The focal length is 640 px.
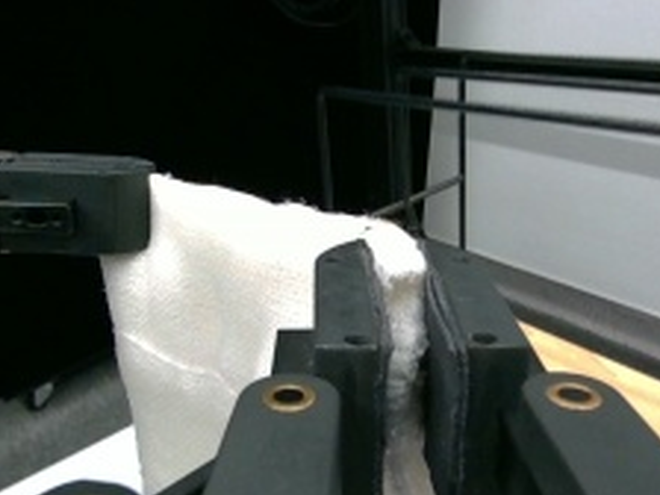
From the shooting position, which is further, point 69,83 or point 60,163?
point 69,83

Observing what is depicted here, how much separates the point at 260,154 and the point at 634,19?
866 millimetres

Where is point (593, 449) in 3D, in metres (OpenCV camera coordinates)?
(0.026, 0.020, 0.062)

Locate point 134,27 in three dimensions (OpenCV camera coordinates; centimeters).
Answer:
(-38.7, -43.4, 126.6)

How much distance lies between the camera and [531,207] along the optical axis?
5.407 feet

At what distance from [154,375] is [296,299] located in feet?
0.21

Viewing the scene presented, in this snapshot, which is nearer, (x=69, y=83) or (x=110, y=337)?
(x=69, y=83)

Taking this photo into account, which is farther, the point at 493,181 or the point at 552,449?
the point at 493,181

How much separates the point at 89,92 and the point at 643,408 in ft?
3.73

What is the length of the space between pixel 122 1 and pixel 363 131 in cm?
60.1

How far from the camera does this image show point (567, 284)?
164.8cm

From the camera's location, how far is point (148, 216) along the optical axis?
0.590 feet

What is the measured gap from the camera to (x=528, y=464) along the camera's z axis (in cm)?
6.8

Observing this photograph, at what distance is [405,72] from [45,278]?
0.93 m

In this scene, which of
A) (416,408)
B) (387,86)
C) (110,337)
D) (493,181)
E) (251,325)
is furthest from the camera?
(493,181)

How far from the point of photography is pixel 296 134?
1.60 meters

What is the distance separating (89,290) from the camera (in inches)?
59.55

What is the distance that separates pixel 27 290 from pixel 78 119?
41.6 cm

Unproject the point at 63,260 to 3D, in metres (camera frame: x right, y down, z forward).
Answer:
(-0.605, 0.030, 1.449)

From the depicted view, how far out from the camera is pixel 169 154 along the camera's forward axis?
4.646 feet

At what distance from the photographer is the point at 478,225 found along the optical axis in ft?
5.92

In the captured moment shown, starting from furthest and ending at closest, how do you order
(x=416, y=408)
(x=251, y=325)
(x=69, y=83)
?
(x=69, y=83), (x=251, y=325), (x=416, y=408)

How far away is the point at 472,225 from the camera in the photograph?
1816 mm
